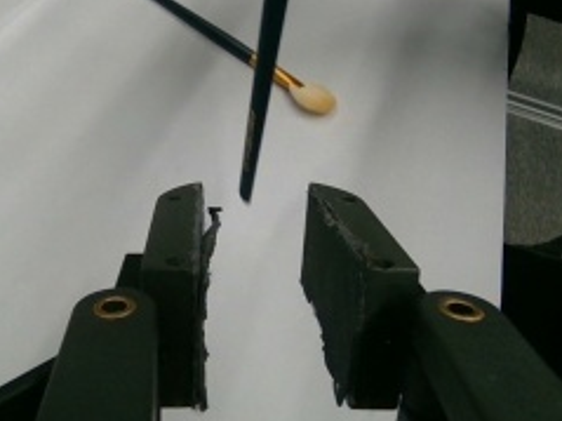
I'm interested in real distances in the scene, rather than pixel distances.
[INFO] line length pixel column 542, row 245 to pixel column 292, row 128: 10.3 inches
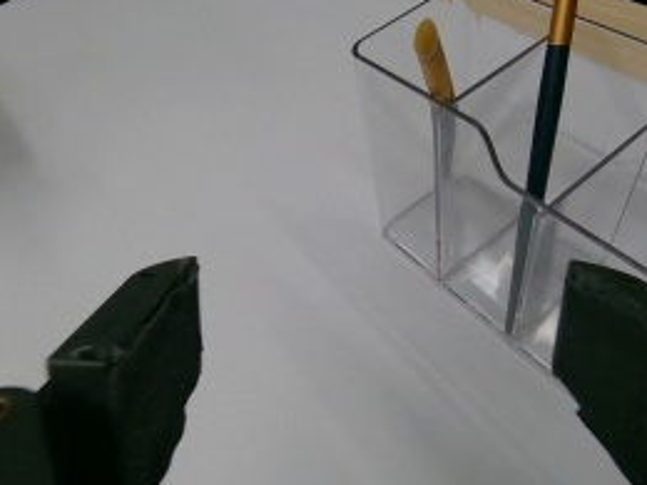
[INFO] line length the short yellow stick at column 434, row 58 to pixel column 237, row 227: 6.5 inches
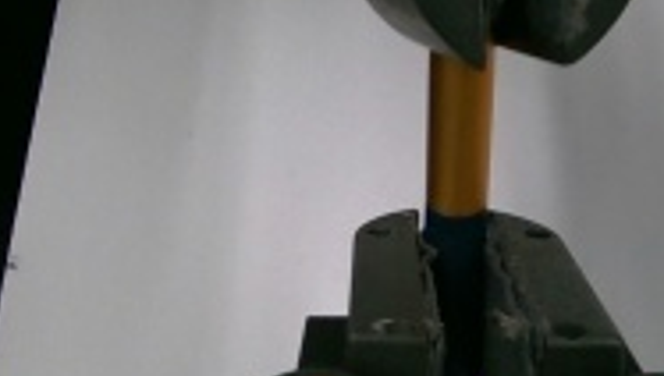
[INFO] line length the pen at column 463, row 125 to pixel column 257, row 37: 6.2 inches
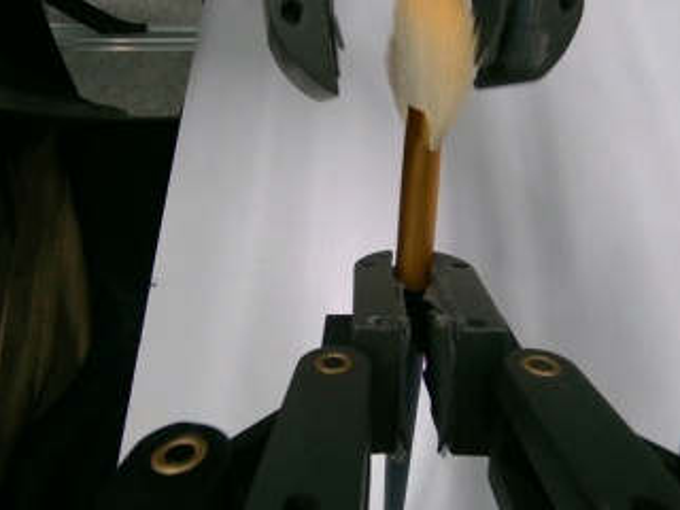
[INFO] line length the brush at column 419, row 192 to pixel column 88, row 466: 11.4 inches
